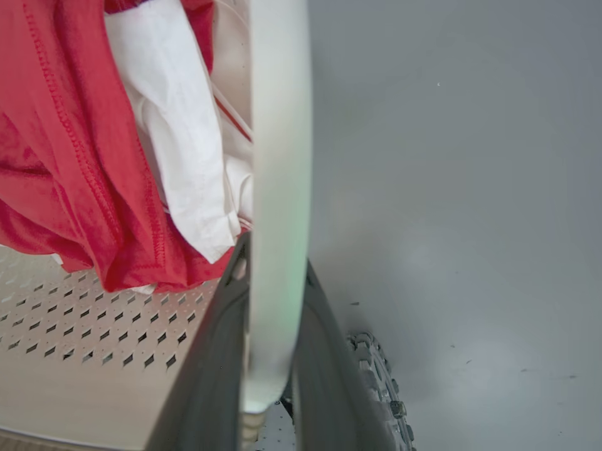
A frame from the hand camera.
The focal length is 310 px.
Query: What is the distance between the camera and the point at (102,344)? A rough figure will do. Tell me briefly.
Result: Roughly 17 centimeters.
Query: Can you tell if the point at (160,373) is more than 11 centimeters away from the camera?
Result: yes
Query: How much farther from the viewer is the point at (412,325) than the point at (137,156)? A rough figure will do. Tell me briefly.
Result: Close to 12 centimeters.
Query: What's the depth to the point at (595,359)? A rough figure will do. Answer in a sentence.
Result: It's about 27 centimeters away.
Query: How far does the camera sit from the point at (160,185)? A rough figure will do. Answer in a sentence.
Result: It's roughly 16 centimeters from the lens.
Query: I'm wondering how far the point at (102,344) is from the point at (412,325). A rough figure will do. Tell me briefly.
Result: approx 23 centimeters
Query: Could you estimate how far the point at (12,399) is from the camera? A rough figure will do. Answer in a sentence.
Result: The point at (12,399) sits about 12 centimeters away.
Query: Distance of the point at (595,359) relative to the point at (137,156)? A rough figure will do. Tell me briefly.
Result: 37 centimeters or so.
